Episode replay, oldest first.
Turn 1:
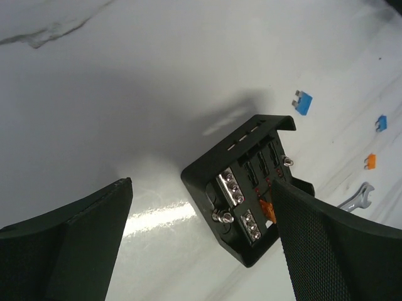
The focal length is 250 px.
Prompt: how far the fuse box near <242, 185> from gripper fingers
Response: around 4.3 centimeters

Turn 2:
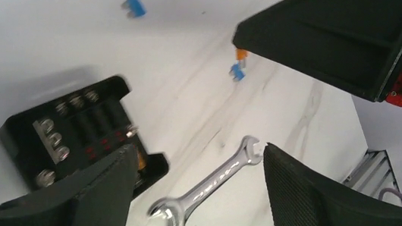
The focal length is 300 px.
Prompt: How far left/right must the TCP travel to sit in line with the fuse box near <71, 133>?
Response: left 7.9 centimeters

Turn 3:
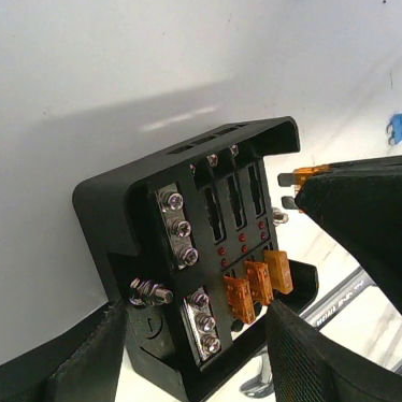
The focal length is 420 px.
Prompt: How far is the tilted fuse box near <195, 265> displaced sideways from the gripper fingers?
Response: right 0.6 centimeters

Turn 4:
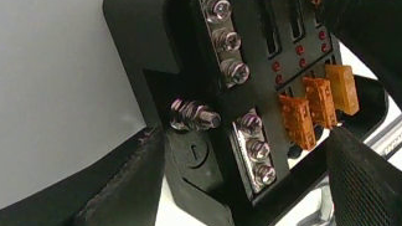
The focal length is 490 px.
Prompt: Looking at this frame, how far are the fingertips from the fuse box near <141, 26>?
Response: around 4.2 centimeters

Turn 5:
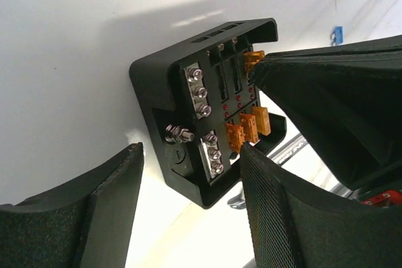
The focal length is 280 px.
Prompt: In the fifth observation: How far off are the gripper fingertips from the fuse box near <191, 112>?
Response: around 2.2 centimeters

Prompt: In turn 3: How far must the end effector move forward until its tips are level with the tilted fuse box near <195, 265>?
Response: around 1.1 centimeters

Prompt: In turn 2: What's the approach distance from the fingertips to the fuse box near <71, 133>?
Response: around 3.3 centimeters

